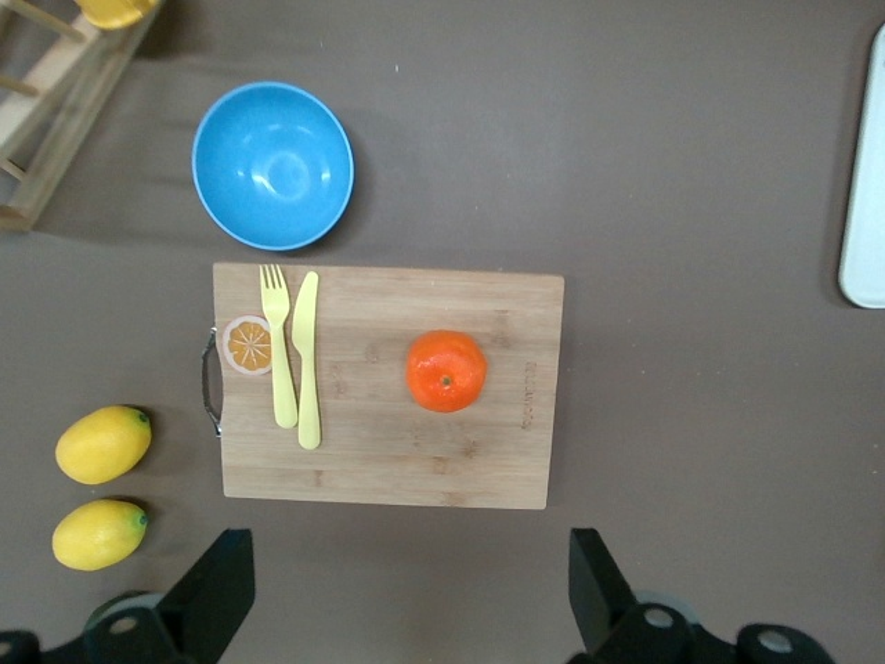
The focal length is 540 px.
The orange at (447, 371) sideways from the fingers: how far in inches?
Answer: right: 0.4 inches
Determine the axial distance between the fingertips and the orange at (447, 371). I need it in inches.
Answer: 11.7 inches
In the end effector frame, what up/down move lines me up with the orange at (447, 371) in inches?
Answer: up: 0.3 inches
